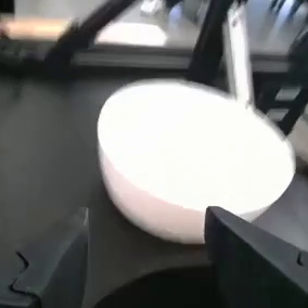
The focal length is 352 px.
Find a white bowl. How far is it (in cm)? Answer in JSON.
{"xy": [194, 166], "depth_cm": 34.9}
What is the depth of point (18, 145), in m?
0.342
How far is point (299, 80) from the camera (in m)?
0.606
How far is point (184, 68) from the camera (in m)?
0.533
